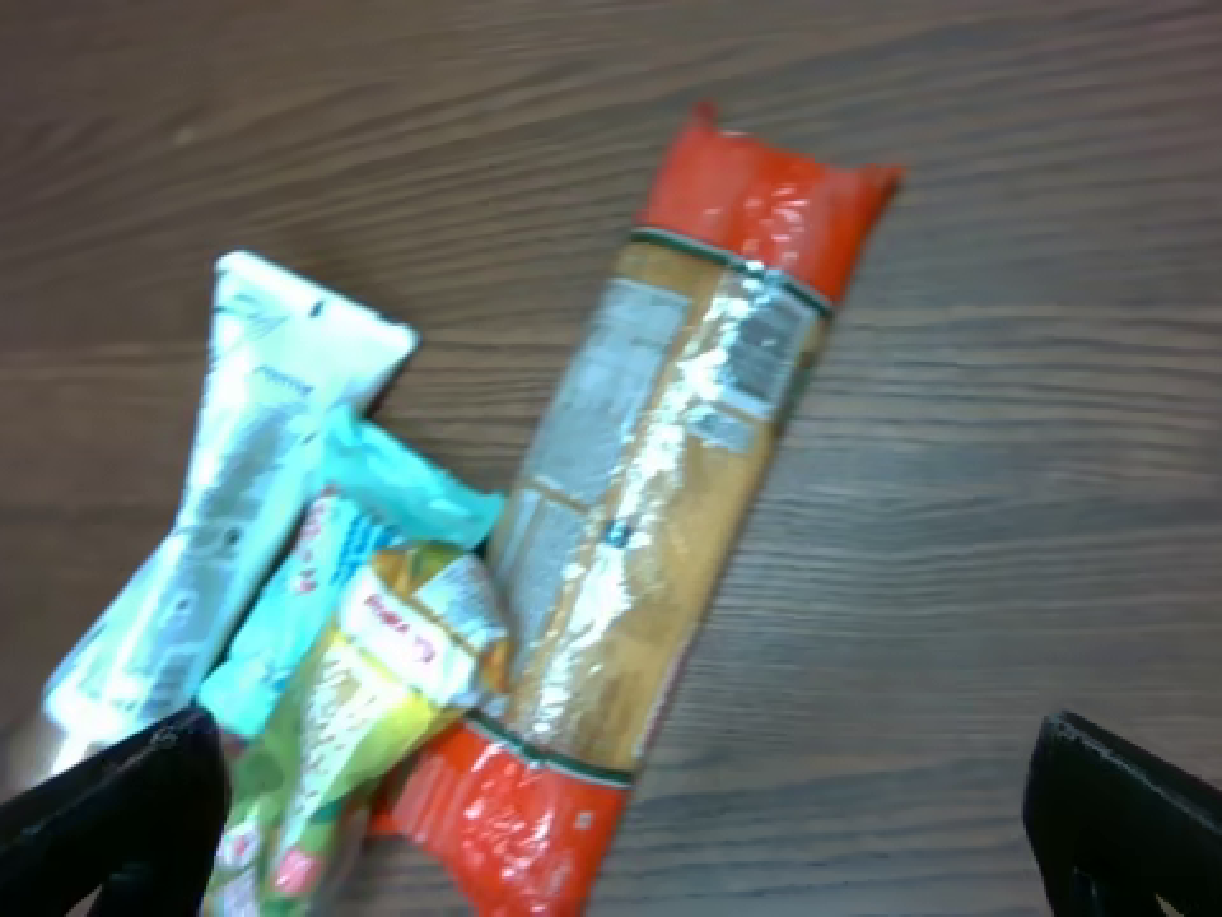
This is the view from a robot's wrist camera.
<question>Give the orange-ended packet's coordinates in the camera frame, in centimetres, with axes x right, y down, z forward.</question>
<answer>(0.9, 0.0, 28.4)</answer>
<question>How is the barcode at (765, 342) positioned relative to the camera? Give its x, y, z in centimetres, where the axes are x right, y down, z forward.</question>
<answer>(4.9, -3.9, 28.7)</answer>
